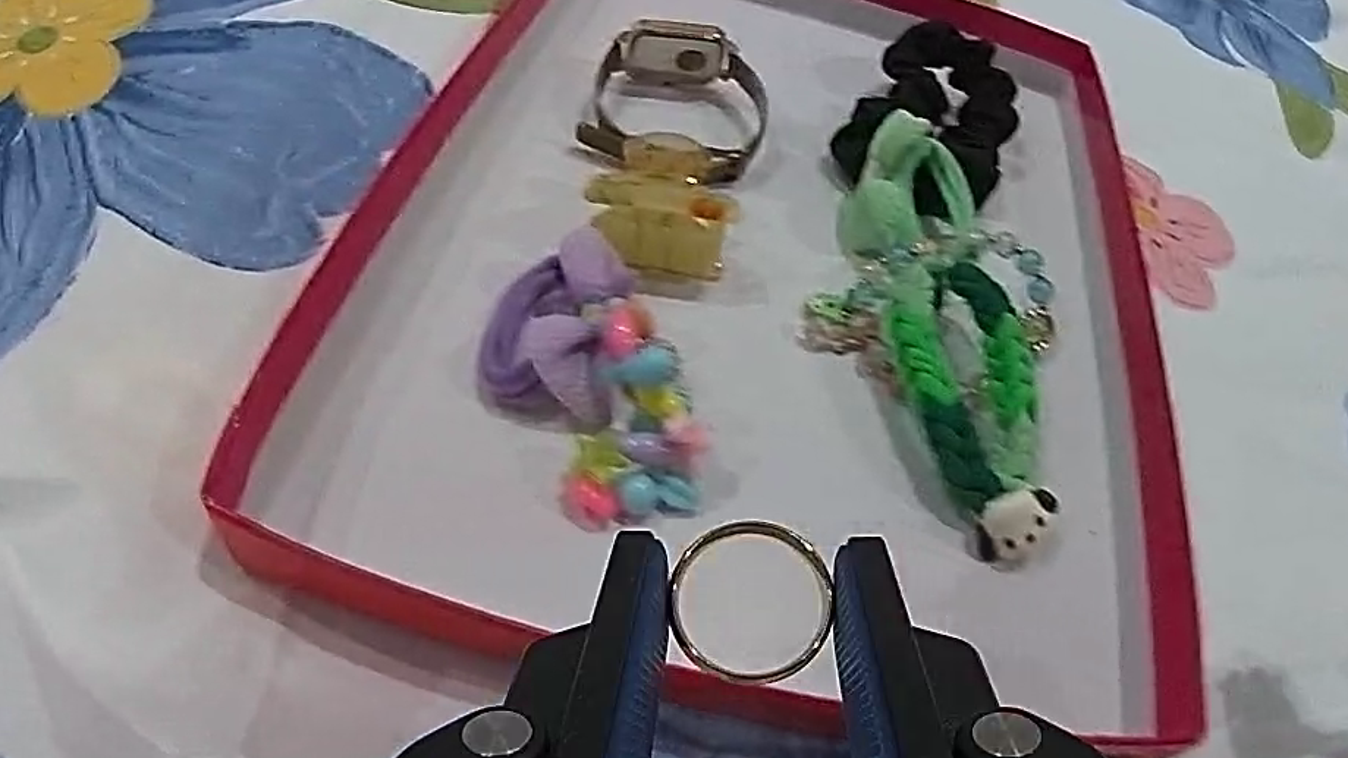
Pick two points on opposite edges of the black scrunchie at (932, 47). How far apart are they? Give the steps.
Physical span ≈ 5.0 cm
Opposite edges: (869, 94), (1005, 142)
Span in the image = √((1005 - 869)² + (142 - 94)²) = 144 px
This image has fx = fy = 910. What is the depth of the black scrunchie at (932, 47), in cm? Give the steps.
Distance from the camera = focal length × physical span / span in the image = 910 × 5.0 / 144 = 31.6 cm
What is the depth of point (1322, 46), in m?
0.515
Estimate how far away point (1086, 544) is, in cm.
22.1
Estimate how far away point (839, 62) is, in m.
0.335
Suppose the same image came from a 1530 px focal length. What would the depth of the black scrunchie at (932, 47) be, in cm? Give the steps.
Distance from the camera = focal length × physical span / span in the image = 1530 × 5.0 / 144 = 53.1 cm
